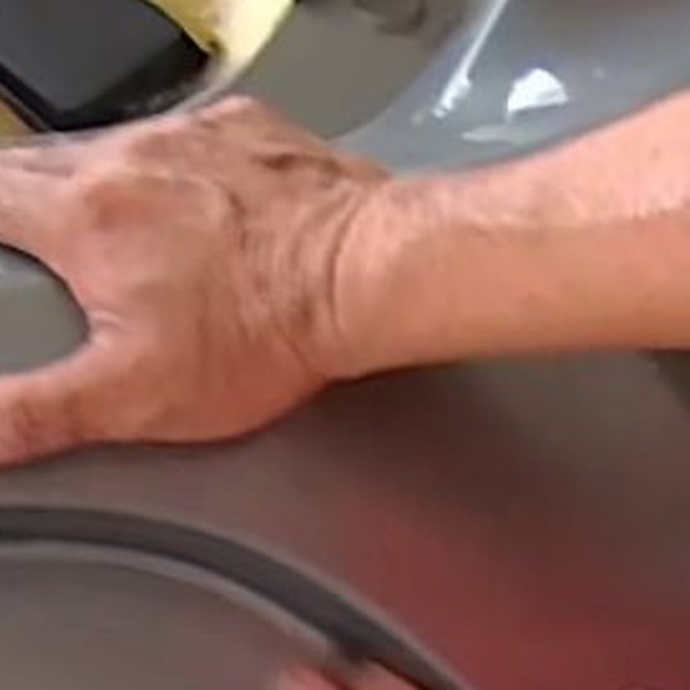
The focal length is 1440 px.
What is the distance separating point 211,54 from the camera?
61.1 centimetres

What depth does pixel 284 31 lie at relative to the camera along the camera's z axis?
1.934 feet

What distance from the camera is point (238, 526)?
1.407 feet

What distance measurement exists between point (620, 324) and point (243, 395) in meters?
0.11

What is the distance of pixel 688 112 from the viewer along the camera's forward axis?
0.35 meters

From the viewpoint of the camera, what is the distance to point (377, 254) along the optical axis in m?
0.38

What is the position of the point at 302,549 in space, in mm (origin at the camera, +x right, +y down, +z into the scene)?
(-13, 61, 431)

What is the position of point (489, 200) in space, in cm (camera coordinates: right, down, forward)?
(3.5, -3.6, 36.8)

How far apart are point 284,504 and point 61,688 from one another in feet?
0.30

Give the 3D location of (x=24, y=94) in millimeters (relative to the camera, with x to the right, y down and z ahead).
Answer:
(-132, -104, 588)

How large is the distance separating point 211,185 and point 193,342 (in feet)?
0.16

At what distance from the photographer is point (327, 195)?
1.355ft

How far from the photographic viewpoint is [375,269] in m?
0.38

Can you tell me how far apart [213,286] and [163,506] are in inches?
2.82

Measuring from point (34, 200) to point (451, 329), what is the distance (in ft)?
0.43

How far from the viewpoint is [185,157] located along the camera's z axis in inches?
16.59

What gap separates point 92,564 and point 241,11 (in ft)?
0.93

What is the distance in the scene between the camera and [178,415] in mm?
401
